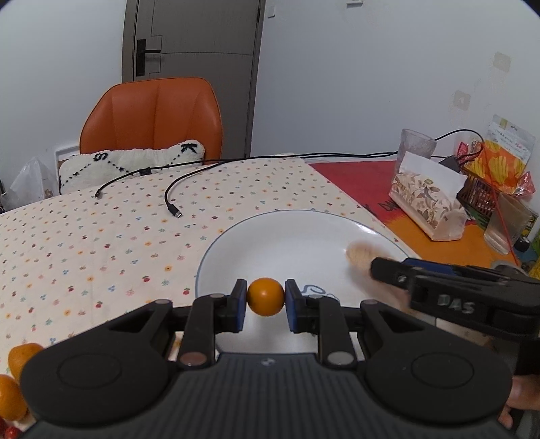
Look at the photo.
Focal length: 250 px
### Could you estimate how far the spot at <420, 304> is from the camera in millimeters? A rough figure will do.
117 mm

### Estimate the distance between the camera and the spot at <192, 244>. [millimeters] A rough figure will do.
274 mm

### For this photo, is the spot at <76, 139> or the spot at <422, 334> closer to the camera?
the spot at <422, 334>

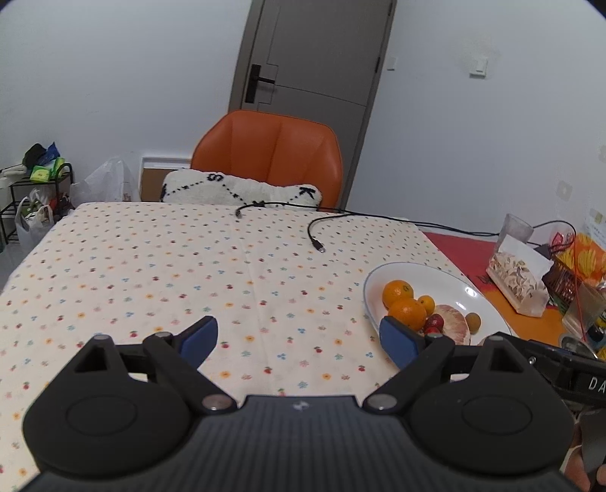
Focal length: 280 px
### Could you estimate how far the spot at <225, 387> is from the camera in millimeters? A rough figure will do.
206 mm

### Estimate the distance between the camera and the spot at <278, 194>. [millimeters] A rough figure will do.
816 mm

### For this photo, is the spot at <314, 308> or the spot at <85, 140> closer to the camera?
the spot at <314, 308>

